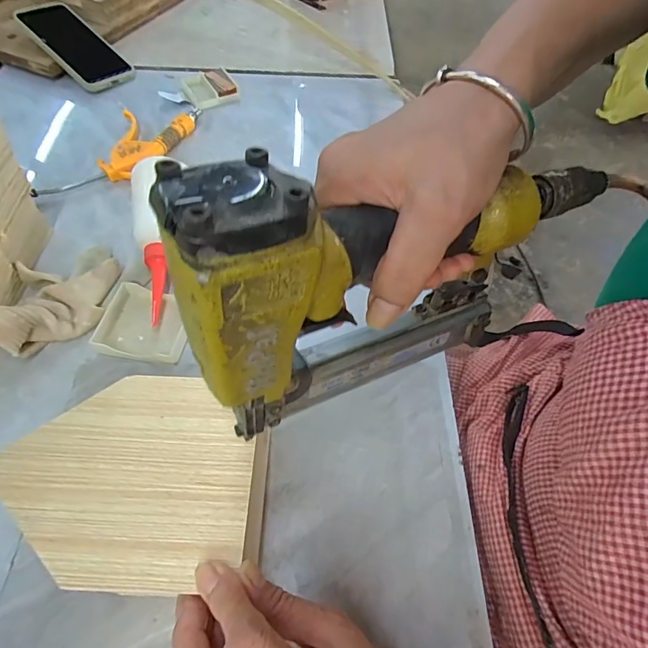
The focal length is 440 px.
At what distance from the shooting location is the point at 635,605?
179 mm

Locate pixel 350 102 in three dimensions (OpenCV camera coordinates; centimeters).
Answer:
(3.8, -31.8, 63.0)

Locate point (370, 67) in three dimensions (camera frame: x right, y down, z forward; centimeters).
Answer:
(6.9, -38.6, 65.8)

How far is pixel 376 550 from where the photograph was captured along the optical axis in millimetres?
306

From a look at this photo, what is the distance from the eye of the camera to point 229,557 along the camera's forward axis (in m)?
0.227

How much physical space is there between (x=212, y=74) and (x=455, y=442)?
0.592m

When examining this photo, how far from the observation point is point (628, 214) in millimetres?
1488

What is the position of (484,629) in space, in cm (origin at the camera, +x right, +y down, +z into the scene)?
(10.6, 20.3, 29.0)

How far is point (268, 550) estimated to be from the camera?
0.299m

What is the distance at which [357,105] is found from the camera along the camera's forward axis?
2.062 feet

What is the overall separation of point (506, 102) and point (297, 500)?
0.908 ft

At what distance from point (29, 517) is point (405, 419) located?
0.259 metres

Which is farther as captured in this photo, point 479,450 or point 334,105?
point 334,105

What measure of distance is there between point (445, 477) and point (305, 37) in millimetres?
699

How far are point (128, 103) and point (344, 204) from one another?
0.572 metres

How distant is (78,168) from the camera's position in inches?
21.30

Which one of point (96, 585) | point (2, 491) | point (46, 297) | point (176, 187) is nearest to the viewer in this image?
point (176, 187)

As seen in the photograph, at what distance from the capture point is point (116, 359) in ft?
1.237

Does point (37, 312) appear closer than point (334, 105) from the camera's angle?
Yes

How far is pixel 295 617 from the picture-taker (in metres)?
0.216

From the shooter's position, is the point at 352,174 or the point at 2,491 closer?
the point at 352,174

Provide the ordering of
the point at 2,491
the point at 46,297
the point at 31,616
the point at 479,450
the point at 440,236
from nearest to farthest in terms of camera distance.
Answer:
the point at 440,236 → the point at 2,491 → the point at 31,616 → the point at 479,450 → the point at 46,297

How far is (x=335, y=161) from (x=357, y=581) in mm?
267
